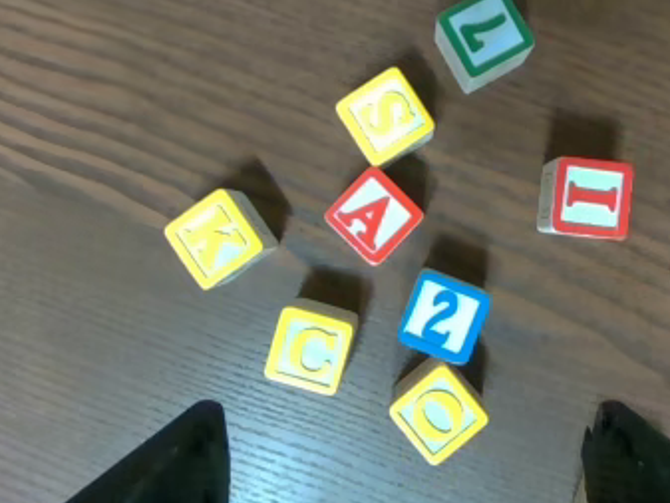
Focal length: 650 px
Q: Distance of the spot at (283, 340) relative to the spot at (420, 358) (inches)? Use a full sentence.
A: The spot at (283, 340) lies at a distance from the spot at (420, 358) of about 2.5 inches.
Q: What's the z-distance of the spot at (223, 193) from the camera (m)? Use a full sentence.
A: The estimated depth of the spot at (223, 193) from the camera is 0.261 meters.
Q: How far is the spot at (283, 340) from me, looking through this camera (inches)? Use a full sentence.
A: The estimated depth of the spot at (283, 340) from the camera is 10.3 inches.
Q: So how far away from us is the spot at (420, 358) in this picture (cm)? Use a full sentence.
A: From the viewpoint of this photo, the spot at (420, 358) is 28.6 centimeters away.
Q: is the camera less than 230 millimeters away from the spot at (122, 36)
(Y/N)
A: N.
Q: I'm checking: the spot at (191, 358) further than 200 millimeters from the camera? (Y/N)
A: Y.
